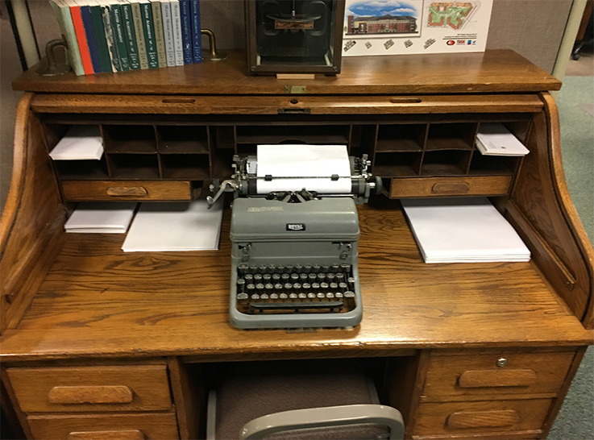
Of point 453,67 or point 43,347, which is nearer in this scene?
point 43,347

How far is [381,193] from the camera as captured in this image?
4.97 ft

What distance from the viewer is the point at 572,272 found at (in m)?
1.24

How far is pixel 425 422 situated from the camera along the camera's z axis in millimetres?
1340

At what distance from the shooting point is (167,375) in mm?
1180

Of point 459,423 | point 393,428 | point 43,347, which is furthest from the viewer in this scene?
point 459,423

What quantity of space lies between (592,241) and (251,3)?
203cm

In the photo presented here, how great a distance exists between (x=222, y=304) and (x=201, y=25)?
0.89m

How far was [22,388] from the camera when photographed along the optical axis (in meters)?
1.17

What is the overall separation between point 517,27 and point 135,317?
152cm

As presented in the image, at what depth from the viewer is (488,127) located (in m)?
1.50

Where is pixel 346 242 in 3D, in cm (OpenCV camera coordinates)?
(13, 6, 123)

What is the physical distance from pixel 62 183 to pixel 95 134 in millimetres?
170

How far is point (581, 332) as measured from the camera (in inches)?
46.6

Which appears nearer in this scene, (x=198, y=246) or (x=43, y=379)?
(x=43, y=379)

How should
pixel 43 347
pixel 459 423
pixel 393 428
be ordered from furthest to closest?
pixel 459 423 > pixel 43 347 > pixel 393 428

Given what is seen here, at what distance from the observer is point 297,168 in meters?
1.26

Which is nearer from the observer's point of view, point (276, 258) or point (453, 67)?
point (276, 258)

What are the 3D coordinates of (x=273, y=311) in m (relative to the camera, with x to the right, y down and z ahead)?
(-0.06, 0.22, 1.19)

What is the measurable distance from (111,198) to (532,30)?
149cm

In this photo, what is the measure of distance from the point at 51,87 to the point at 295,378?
3.43ft

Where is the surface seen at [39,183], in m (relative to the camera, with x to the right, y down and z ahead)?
(-0.70, -0.10, 1.33)

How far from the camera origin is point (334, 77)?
4.54 feet
